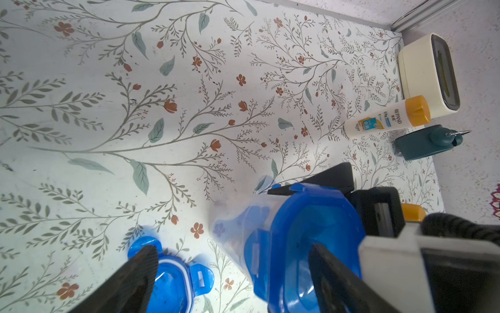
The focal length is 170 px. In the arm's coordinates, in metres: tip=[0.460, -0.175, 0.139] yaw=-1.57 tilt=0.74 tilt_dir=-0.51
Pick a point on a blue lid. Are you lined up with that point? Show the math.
Blue lid: pixel (278, 287)
Going straight down, the gripper lands at: (194, 215)
Error right in the image: about 0.020 m
Error up in the image: about -0.017 m
Image right, in the arm's axes = (cos(yaw), sin(yaw)) = (cos(-1.57), sin(-1.57)) = (0.001, -1.000)
Image up, in the arm's axes = (-sin(yaw), cos(yaw)) = (1.000, 0.001)
Move = error right * image right + error up * image up = 0.020 * (0.001, -1.000) + (-0.017) * (1.000, 0.001) = (-0.017, -0.020) m
New position = tip + move = (0.460, -0.175) + (-0.017, -0.020) = (0.443, -0.195) m
Length of the move = sqrt((-0.017)^2 + (-0.020)^2) = 0.026 m
Lined up (within 0.02 m)? 0.026 >= 0.02, so no
